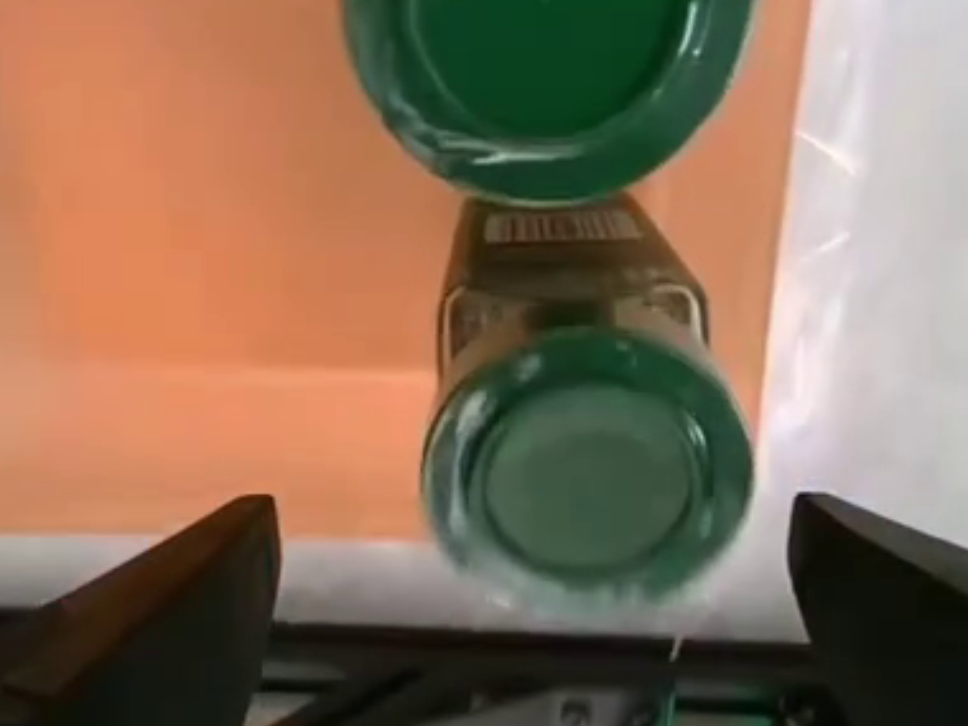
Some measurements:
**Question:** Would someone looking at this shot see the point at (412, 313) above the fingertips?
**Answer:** yes

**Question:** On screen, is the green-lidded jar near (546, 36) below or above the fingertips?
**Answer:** above

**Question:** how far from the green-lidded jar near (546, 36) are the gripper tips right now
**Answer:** 0.060 metres

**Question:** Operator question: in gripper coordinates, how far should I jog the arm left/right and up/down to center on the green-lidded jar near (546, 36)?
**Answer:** left: 0.001 metres / up: 0.060 metres

